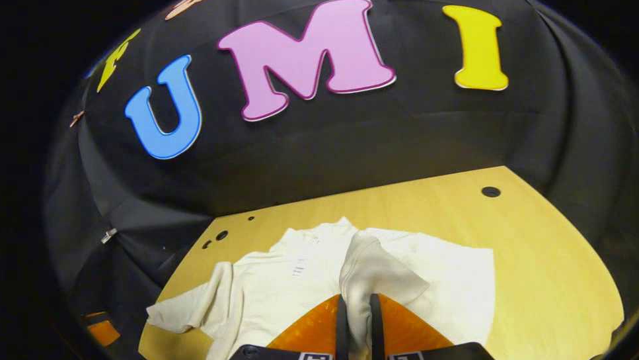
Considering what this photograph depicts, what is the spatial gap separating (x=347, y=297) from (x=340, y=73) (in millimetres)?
474

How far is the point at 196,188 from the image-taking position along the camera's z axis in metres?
0.67

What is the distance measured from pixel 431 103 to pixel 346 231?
41.7 cm

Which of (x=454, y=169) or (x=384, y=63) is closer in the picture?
(x=384, y=63)

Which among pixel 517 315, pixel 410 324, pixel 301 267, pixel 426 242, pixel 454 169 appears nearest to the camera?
pixel 410 324

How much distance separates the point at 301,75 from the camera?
43.2cm

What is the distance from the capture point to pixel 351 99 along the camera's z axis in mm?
466

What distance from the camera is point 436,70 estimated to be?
1.266 ft

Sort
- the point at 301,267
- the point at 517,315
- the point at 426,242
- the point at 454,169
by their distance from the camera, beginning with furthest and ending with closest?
1. the point at 454,169
2. the point at 301,267
3. the point at 426,242
4. the point at 517,315

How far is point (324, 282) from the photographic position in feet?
1.18

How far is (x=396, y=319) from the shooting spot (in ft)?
0.28

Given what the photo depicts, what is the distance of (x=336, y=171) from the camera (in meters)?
0.61

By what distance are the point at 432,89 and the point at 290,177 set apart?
48.2 centimetres

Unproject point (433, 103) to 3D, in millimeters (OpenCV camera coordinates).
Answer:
(271, -228, 443)

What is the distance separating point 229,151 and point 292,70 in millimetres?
306

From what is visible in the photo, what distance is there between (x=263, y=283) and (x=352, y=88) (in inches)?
20.95

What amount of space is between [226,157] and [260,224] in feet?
0.88

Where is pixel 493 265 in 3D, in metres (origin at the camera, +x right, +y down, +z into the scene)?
(0.297, 0.161, 0.243)

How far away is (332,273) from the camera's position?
0.38m

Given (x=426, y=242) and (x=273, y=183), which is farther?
(x=273, y=183)

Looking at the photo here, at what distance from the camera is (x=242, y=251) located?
22.05 inches

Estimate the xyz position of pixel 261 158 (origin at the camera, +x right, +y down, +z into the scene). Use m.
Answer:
(-0.170, -0.073, 0.599)

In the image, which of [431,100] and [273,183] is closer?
[431,100]
